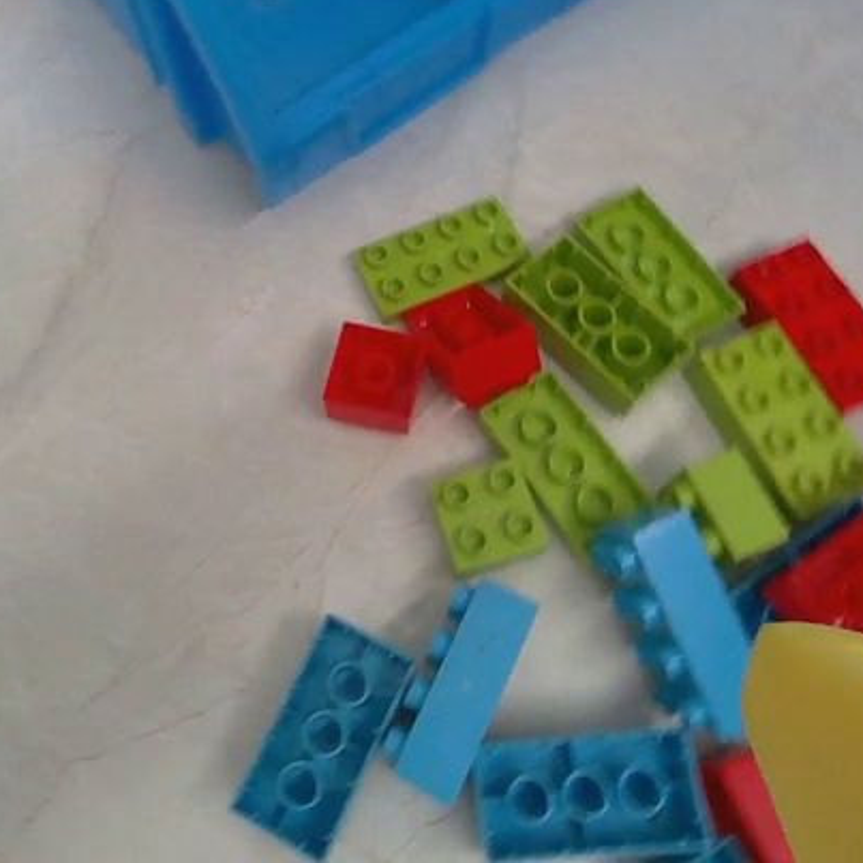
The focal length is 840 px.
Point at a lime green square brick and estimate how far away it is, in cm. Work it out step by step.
Location: (754, 386)
Endpoints: (726, 344), (836, 504)
Apparent size = √((836 - 726)² + (504 - 344)²) = 194 px
Actual size ≈ 6.3 cm
Depth = focal length · actual size / apparent size = 840 · 6.3 / 194 = 27.3 cm
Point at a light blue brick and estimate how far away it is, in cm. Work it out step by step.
Location: (431, 746)
Endpoints: (415, 784), (500, 585)
Apparent size = √((500 - 415)² + (784 - 585)²) = 216 px
Actual size ≈ 6.2 cm
Depth = focal length · actual size / apparent size = 840 · 6.2 / 216 = 24.1 cm
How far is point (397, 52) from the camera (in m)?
0.316
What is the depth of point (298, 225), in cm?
35.3
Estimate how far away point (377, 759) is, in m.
0.268
